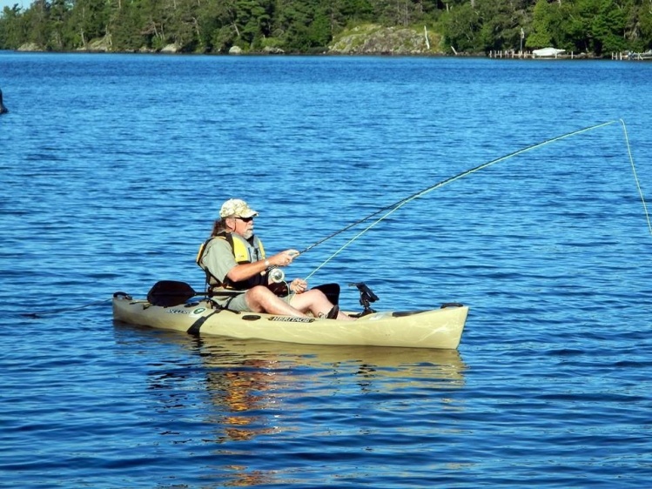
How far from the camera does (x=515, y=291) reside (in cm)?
1625

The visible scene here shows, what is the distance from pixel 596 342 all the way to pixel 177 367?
4.67 metres

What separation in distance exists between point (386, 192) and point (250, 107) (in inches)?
1441

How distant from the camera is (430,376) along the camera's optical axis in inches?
464

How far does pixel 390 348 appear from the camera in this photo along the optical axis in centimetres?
1273

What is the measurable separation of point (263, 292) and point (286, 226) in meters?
9.29

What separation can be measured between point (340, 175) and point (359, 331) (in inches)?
730

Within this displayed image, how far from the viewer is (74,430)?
10070 mm

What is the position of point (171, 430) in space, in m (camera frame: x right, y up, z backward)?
(-1.32, -1.58, -10.16)

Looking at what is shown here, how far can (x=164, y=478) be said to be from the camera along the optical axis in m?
8.98

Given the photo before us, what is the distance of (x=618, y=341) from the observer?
13320mm

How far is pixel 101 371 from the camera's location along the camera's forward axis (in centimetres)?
1207

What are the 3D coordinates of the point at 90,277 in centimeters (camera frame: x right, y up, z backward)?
(-336, -48, -1702)

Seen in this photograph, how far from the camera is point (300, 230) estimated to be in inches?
854

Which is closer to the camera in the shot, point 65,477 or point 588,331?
point 65,477

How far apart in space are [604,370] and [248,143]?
2966cm

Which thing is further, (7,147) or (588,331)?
(7,147)

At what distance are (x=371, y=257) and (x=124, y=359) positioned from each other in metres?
7.08

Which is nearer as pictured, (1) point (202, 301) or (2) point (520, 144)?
(1) point (202, 301)

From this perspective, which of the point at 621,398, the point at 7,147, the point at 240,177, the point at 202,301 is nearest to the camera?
the point at 621,398

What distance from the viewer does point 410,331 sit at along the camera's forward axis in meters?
12.6

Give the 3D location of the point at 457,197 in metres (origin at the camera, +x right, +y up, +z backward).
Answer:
(2.91, 1.05, -26.45)

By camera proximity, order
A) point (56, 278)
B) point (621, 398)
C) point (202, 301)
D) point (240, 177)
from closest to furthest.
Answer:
point (621, 398) → point (202, 301) → point (56, 278) → point (240, 177)
